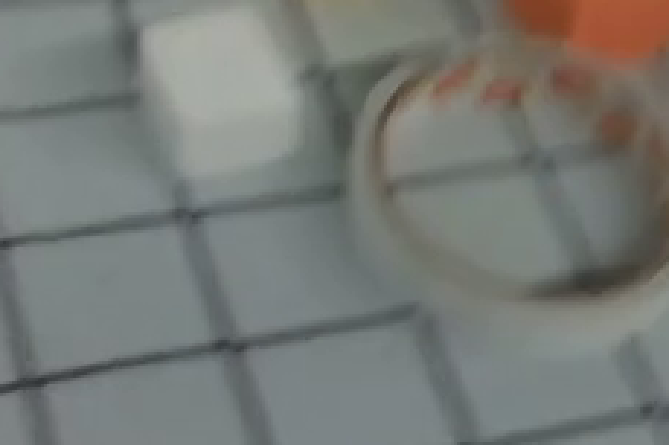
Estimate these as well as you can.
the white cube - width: 3.8 cm
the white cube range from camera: 43.8 cm
